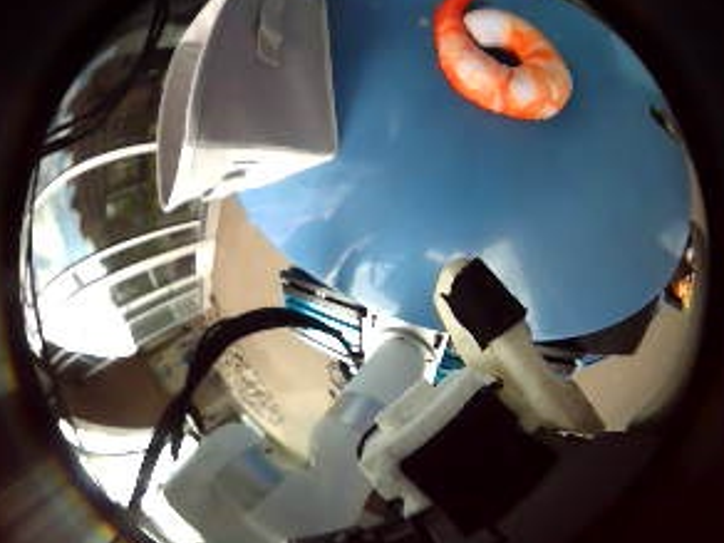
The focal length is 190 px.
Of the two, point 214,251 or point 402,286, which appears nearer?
point 402,286

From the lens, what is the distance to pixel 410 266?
0.651 ft

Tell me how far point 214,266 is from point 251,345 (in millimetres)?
1550

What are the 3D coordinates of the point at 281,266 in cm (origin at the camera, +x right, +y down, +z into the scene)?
(-71.5, -4.0, 158.9)

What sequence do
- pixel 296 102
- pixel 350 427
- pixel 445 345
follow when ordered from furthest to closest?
pixel 445 345
pixel 350 427
pixel 296 102

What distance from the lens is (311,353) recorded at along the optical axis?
6.223ft

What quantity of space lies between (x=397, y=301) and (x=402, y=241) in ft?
0.242

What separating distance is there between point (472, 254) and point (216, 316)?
16.186ft

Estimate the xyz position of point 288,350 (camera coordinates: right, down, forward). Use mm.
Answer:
(-917, 1004, 2179)

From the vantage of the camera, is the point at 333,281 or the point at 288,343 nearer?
the point at 333,281

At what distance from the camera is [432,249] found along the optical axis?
7.04 inches

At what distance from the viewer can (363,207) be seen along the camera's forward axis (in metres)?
0.199

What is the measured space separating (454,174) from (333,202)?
0.450 ft

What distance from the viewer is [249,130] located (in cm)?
9.9

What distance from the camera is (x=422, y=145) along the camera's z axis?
0.473ft

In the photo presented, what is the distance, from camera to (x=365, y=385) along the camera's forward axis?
215 millimetres

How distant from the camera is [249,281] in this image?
206.1 centimetres

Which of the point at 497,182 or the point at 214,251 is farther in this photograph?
the point at 214,251

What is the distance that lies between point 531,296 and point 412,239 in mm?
134

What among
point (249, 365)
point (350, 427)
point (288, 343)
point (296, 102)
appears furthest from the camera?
point (249, 365)

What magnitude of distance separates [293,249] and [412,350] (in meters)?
0.235

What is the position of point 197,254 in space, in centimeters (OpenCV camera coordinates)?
(-236.6, -22.4, 213.4)

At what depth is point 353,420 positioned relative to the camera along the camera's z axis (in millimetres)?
180
